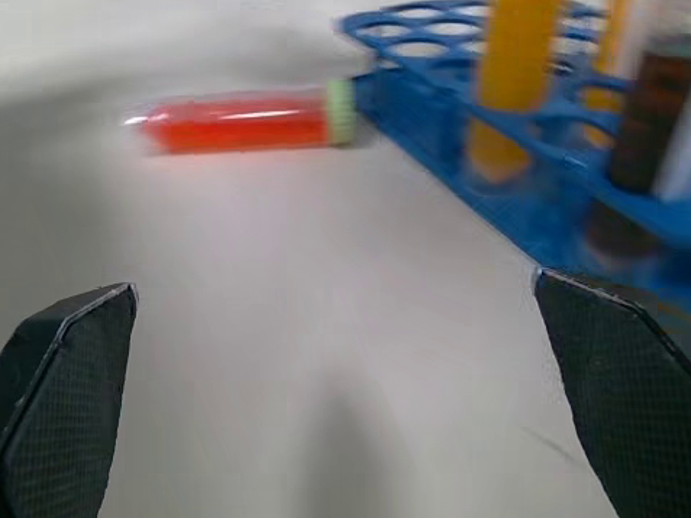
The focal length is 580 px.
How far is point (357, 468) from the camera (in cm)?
15.3
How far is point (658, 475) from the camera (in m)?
0.069
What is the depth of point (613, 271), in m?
0.201
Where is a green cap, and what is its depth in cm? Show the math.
Location: (339, 90)
Edge pixels: (341, 80), (341, 145)
Size in pixels = 145 - 80 = 65 px
Physical size ≈ 3.4 cm
Depth = focal length × physical size / size in pixels = 580 × 3.4 / 65 = 30.3 cm
